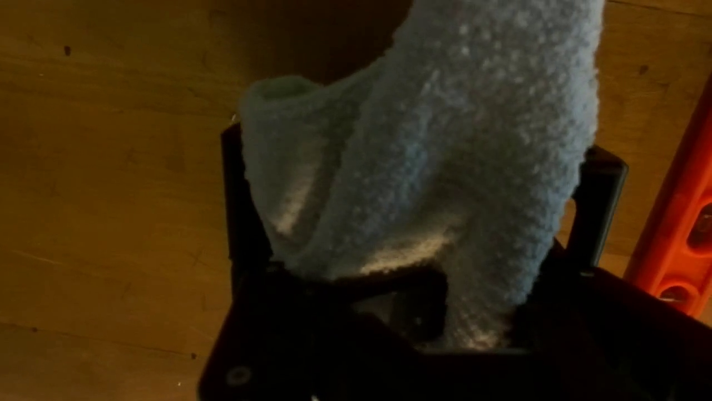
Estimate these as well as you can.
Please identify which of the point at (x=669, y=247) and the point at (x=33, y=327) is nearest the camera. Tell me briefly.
I'd say the point at (x=669, y=247).
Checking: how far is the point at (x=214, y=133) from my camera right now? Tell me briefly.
Around 11.0 inches.
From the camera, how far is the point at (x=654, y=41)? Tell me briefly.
Looks like 9.5 inches.
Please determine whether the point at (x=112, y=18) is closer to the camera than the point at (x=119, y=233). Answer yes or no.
Yes
